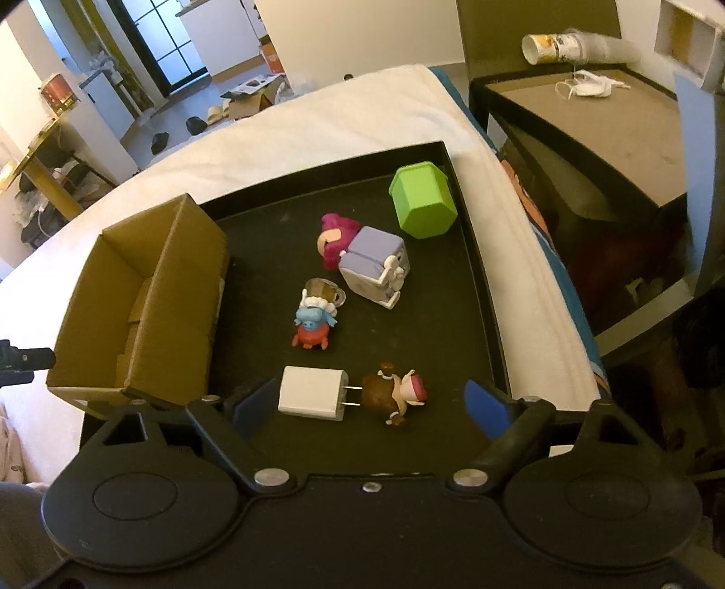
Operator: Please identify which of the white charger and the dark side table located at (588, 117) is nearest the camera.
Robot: The white charger sits closer.
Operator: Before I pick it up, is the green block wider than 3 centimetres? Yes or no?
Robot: yes
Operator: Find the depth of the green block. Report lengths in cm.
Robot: The camera is 26.8 centimetres from the green block.
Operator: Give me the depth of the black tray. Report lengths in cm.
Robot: 26.8 centimetres or so.
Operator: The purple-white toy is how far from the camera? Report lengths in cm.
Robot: The camera is 24.9 centimetres from the purple-white toy.
